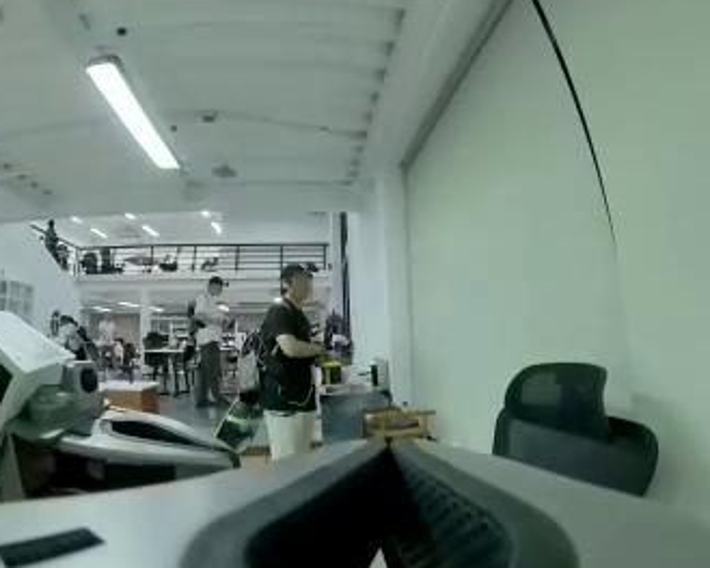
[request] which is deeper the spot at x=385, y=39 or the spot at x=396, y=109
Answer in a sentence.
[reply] Comparing how far the spot at x=385, y=39 and the spot at x=396, y=109 are from the camera, the farther is the spot at x=396, y=109.
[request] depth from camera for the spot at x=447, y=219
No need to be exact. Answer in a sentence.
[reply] The camera is separated from the spot at x=447, y=219 by 1.8 meters.
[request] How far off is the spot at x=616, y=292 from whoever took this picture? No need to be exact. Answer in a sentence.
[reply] Seen from the camera, the spot at x=616, y=292 lies at a depth of 0.7 meters.
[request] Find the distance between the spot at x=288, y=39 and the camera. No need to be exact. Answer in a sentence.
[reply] The camera is separated from the spot at x=288, y=39 by 1.7 meters.
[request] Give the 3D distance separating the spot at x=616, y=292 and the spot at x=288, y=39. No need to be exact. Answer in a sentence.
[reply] The real-world distance between the spot at x=616, y=292 and the spot at x=288, y=39 is approximately 2.2 meters.
